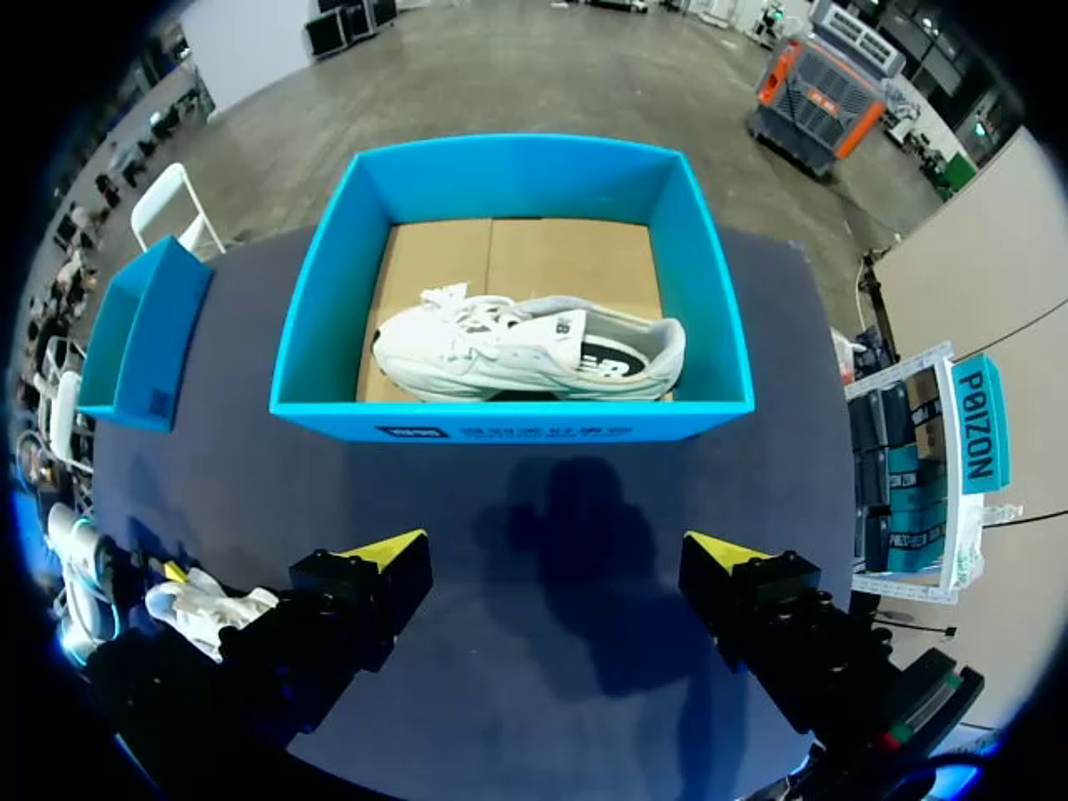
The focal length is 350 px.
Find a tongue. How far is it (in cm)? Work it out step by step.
Pixel: (558, 332)
Opposite edges: (501, 339), (581, 339)
Size in pixels = 581 - 501 = 80 px
Real size ~ 6.3 cm
Depth = focal length * real size / size in pixels = 350 * 6.3 / 80 = 27.6 cm
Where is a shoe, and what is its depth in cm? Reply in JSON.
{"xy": [454, 349], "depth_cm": 28.0}
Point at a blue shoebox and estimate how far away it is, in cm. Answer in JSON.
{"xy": [494, 176], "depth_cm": 33.5}
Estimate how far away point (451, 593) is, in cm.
31.4
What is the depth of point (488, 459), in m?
0.349
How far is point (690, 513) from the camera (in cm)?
35.3
